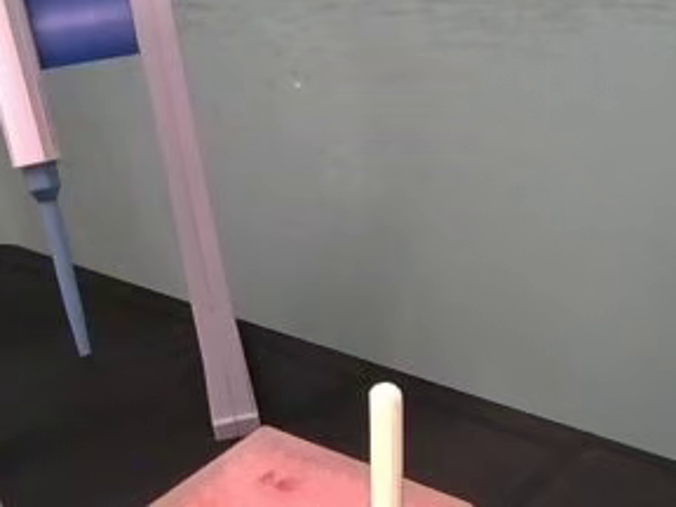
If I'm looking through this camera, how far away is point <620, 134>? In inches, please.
Approx. 27.9 inches

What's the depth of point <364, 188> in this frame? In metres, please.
Approx. 0.912 metres

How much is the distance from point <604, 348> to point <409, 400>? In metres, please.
Approx. 0.328 metres

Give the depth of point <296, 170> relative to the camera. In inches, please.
Approx. 38.1 inches

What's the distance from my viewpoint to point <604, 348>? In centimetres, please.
Approx. 79.3 centimetres

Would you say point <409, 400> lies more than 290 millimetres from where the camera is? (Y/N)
Y

